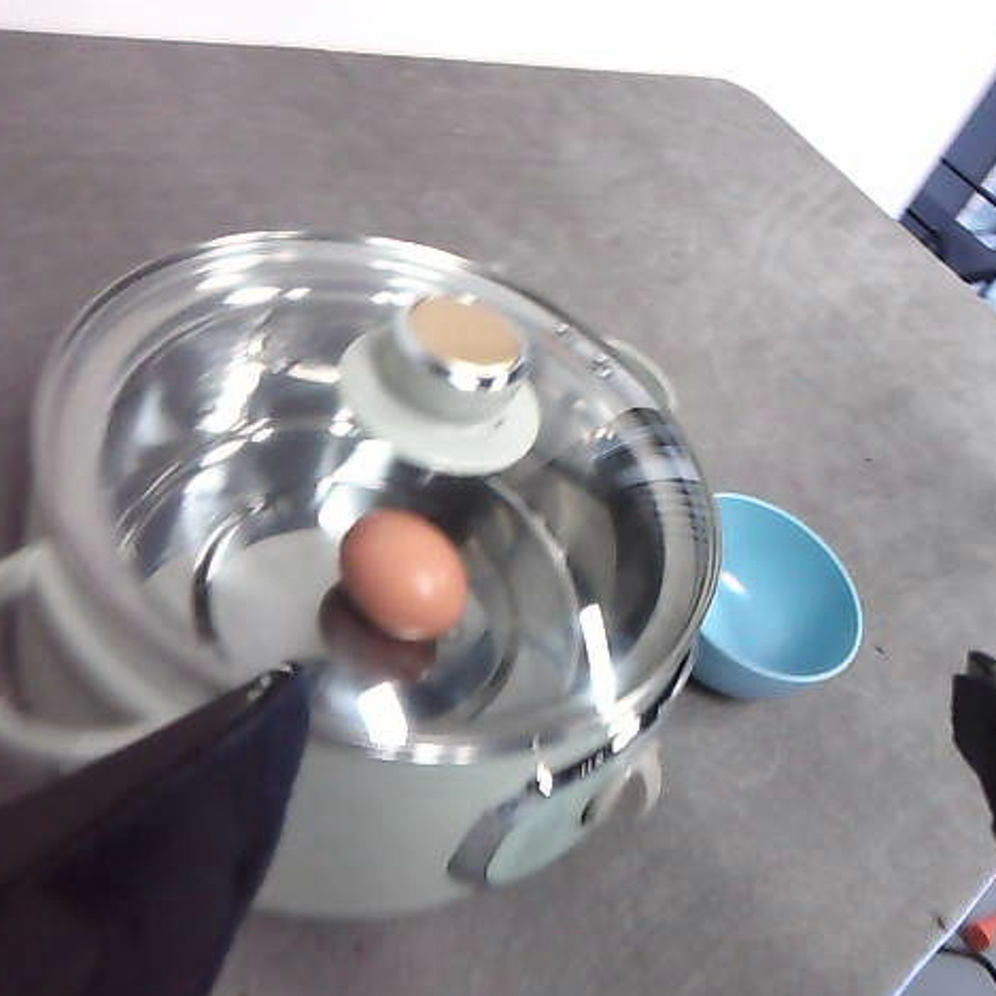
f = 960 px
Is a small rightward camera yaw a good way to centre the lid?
no
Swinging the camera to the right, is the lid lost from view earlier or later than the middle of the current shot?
earlier
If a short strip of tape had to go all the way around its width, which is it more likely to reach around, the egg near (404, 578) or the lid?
the egg
